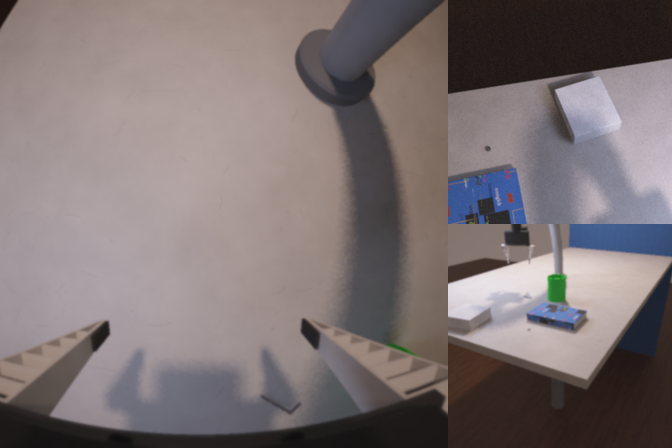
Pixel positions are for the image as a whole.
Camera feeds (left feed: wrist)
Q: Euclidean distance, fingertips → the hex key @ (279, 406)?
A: 0.192 meters.
